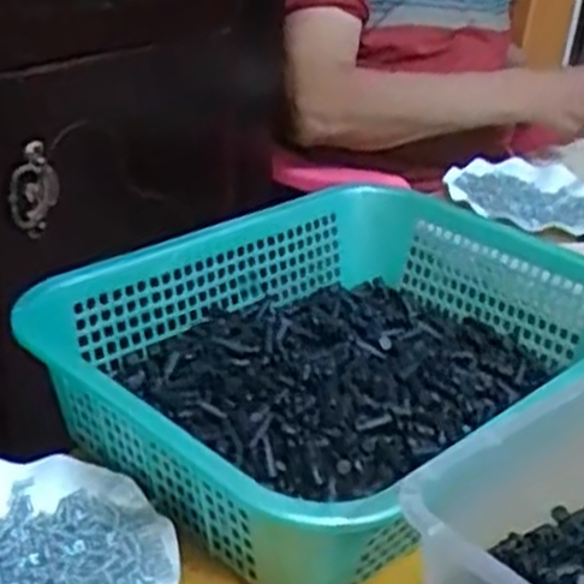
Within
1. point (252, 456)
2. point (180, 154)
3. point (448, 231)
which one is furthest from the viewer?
point (180, 154)

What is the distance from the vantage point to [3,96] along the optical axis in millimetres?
785

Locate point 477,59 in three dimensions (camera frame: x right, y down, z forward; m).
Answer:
(0.240, -0.300, 1.246)

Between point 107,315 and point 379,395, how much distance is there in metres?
0.198

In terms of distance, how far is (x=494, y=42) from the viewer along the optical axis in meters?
1.317

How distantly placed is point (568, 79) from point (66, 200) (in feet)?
1.923

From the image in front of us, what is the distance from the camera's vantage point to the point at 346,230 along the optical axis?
2.680ft

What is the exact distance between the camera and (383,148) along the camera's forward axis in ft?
3.639

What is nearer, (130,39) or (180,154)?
(130,39)

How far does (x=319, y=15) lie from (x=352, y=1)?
0.070m

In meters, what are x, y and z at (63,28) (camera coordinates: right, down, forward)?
(-0.191, -0.220, 0.794)

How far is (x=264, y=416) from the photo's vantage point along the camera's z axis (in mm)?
587

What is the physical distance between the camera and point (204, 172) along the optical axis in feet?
3.306

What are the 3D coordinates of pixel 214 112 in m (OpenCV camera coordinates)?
(-0.079, -0.184, 0.980)

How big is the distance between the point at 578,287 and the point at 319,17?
0.495 metres

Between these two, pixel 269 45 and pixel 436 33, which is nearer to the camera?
pixel 269 45

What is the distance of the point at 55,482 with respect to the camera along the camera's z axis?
57.6 cm

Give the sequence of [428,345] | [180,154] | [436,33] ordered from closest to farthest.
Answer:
[428,345]
[180,154]
[436,33]

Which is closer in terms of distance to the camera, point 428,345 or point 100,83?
point 428,345

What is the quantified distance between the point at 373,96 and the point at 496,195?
18.0 cm

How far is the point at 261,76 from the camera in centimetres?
101.2

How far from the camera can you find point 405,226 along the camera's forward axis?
829 millimetres

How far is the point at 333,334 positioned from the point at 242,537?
0.744 feet
